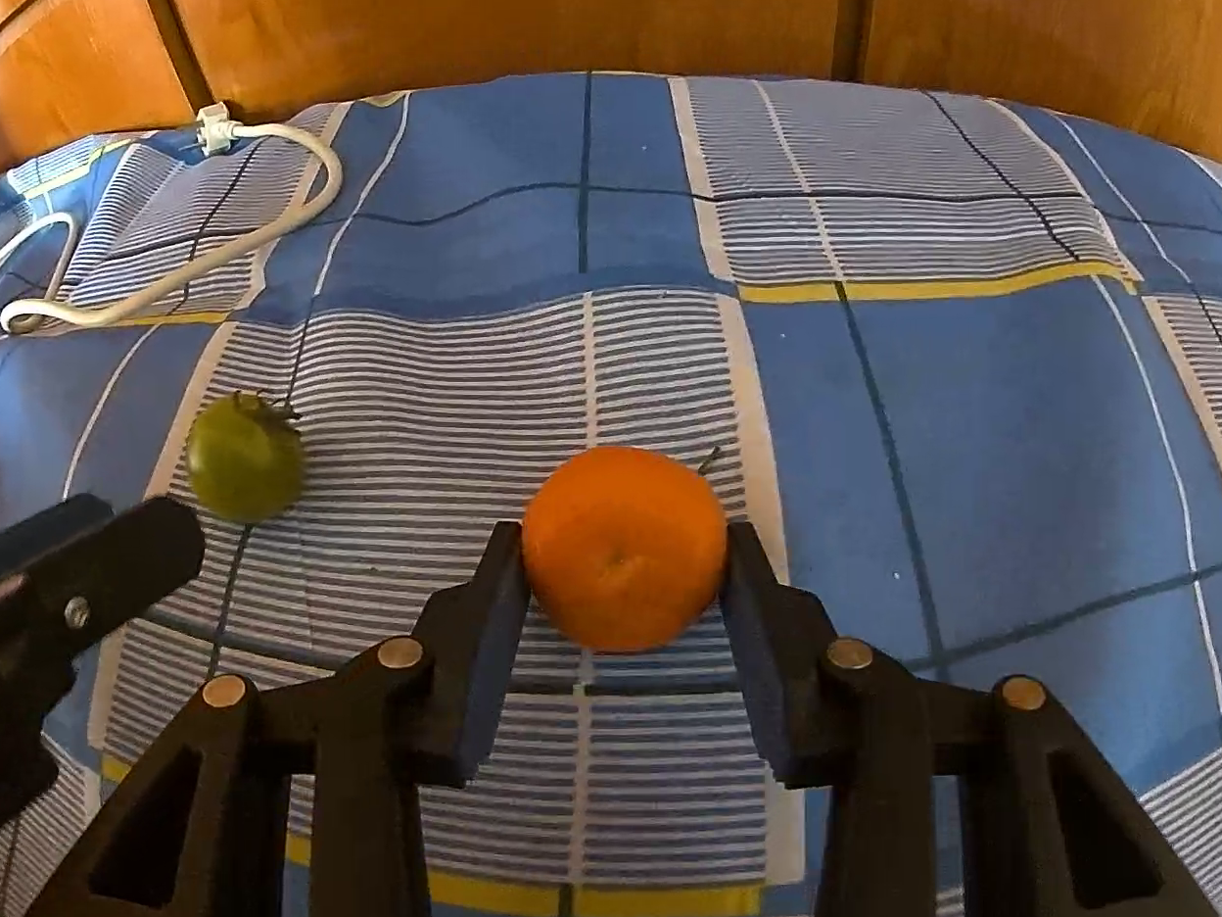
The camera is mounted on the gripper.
**Question:** Rotate this picture by 180°. Which side is the orange located at (x=622, y=535) on relative to the green fruit located at (x=246, y=447), left or right? Return JSON.
**Answer:** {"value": "left"}

**Question:** If the photo were rotated 180 degrees, which side of the green fruit located at (x=246, y=447) would the orange located at (x=622, y=535) be on, left or right? Return JSON.
**Answer:** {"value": "left"}

